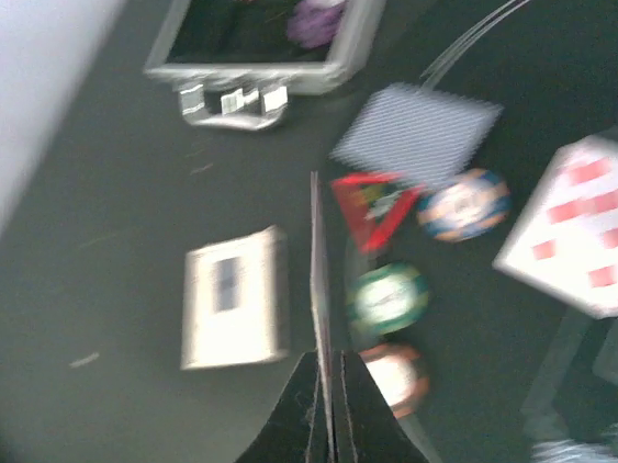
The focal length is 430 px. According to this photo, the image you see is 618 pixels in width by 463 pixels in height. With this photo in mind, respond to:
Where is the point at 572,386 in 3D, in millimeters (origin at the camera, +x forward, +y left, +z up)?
(217, -135, -80)

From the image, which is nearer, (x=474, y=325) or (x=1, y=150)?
(x=474, y=325)

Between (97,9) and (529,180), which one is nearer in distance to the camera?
(529,180)

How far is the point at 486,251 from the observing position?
0.835ft

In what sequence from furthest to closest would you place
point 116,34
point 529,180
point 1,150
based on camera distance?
point 1,150 > point 116,34 > point 529,180

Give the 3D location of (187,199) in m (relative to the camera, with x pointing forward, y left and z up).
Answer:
(0.386, 0.109, 0.029)

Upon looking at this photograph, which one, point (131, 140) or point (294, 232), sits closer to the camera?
point (294, 232)

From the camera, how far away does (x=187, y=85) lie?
1.282 ft

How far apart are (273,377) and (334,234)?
0.107 m

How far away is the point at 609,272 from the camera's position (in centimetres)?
22.2

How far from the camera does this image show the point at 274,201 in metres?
0.340

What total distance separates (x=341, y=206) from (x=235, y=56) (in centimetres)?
17.6

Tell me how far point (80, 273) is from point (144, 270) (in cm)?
8.9

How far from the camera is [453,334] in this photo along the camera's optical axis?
250mm

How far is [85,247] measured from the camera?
17.08 inches

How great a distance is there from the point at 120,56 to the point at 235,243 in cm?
33.3

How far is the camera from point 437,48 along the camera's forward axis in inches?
12.21

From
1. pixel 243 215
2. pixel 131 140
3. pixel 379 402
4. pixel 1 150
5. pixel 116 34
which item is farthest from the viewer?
pixel 1 150

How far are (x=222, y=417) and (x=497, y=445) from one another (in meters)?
0.182

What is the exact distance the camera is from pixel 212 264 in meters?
0.326

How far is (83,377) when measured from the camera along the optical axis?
0.382m

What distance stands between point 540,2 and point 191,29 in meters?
0.309

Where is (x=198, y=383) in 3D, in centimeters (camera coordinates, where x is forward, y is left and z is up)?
(32.4, 8.3, -11.4)
